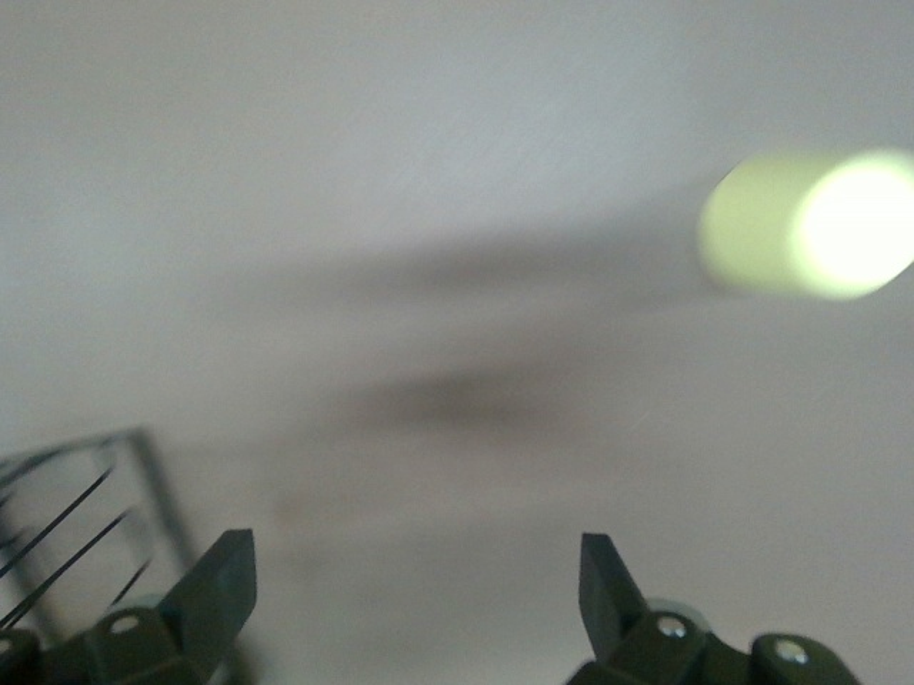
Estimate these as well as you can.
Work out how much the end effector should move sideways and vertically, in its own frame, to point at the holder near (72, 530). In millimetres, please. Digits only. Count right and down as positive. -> -261, +97
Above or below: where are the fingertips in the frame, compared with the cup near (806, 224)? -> Below.
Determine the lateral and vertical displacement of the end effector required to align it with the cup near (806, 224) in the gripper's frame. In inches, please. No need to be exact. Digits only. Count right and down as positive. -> +6, -4
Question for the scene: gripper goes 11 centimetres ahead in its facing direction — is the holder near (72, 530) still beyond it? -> Yes.
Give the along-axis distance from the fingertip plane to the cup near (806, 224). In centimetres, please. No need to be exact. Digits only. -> 8
